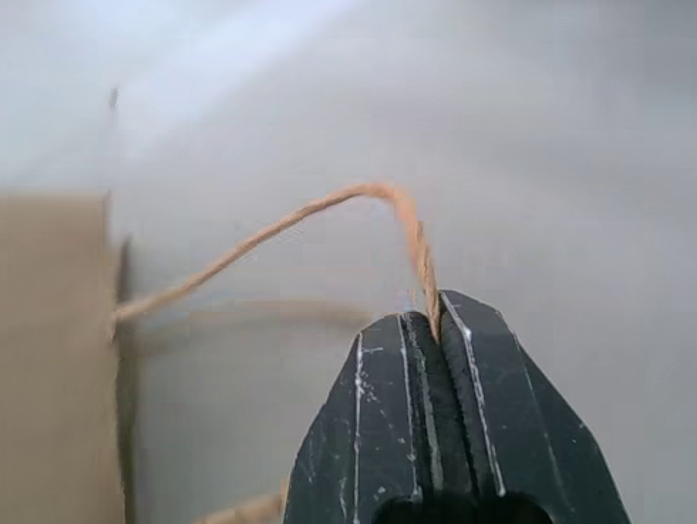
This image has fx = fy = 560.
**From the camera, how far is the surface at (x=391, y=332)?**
It's roughly 8.1 centimeters from the lens.

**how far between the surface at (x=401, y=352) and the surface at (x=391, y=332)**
0.6 centimeters or so.

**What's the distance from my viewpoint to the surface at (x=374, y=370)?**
Estimated at 7.1 centimeters.

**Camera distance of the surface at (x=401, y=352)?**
I'd estimate 7.5 centimeters.

